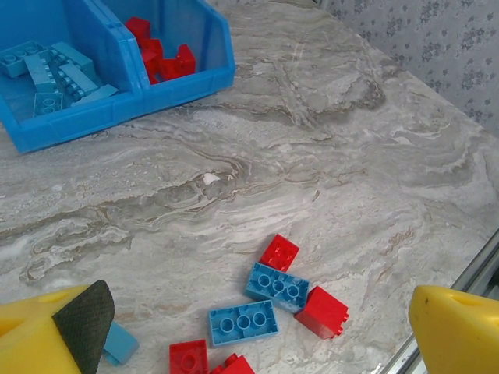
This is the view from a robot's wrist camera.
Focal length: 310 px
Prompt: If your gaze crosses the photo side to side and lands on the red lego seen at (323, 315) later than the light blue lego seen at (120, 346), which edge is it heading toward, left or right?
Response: Right

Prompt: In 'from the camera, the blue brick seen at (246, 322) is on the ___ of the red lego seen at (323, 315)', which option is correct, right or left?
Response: Left

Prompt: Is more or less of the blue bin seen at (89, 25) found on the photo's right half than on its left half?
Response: Less

